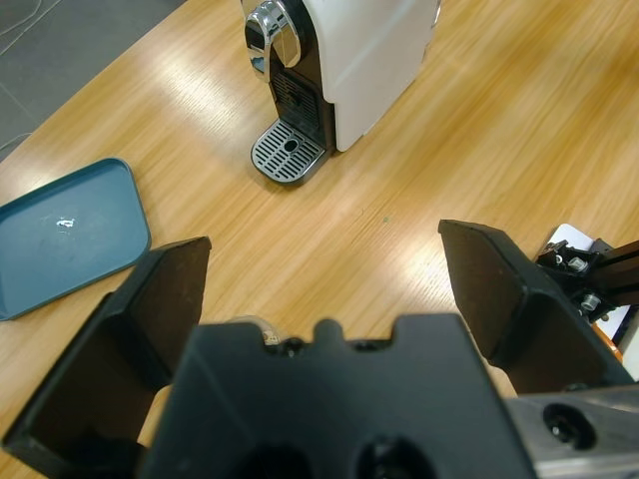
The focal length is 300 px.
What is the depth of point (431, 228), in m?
0.374
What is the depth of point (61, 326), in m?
0.368
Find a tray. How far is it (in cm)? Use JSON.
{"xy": [78, 229], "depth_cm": 40.0}
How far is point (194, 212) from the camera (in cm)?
40.0
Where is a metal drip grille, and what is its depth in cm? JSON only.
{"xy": [285, 155], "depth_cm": 38.9}
